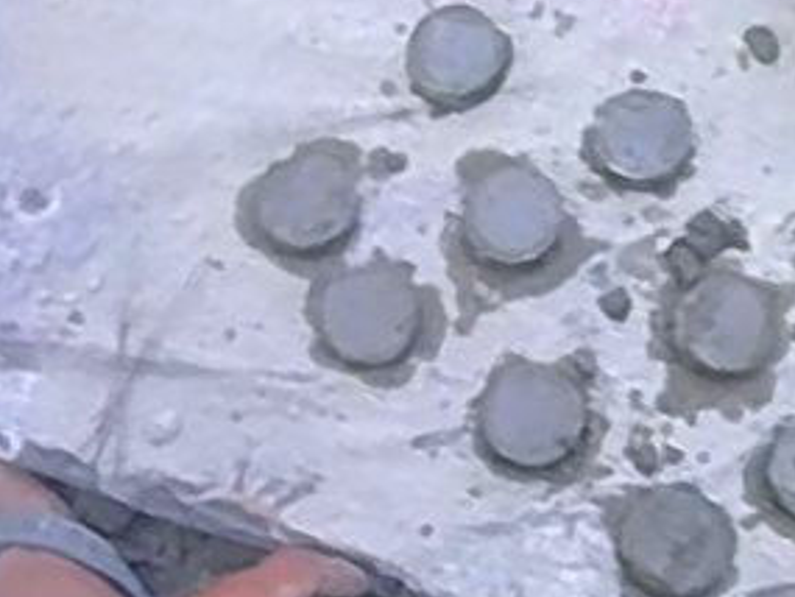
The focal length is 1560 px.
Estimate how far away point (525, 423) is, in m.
0.651
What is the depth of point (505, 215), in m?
0.671
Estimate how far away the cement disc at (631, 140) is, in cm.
69.0
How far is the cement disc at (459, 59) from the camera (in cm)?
69.9
